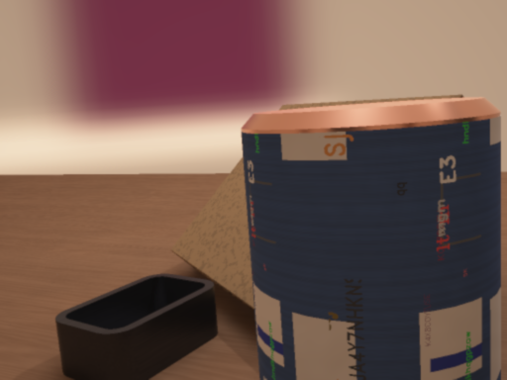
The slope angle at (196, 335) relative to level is 90°.
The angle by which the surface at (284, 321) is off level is 90°.
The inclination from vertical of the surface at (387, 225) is 0°.
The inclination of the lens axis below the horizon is 9°.
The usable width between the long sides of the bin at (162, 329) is 37 mm.
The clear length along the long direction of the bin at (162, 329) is 62 mm.
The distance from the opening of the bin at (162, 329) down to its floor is 21 mm.
